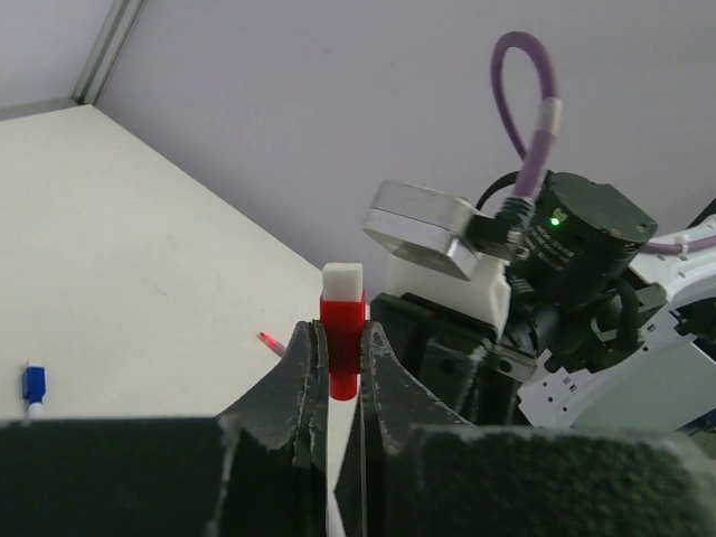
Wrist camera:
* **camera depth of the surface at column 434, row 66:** 0.738 m.
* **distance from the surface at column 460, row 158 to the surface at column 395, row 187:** 0.631 m.
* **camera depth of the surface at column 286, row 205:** 0.850 m.
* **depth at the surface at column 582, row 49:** 0.681 m.
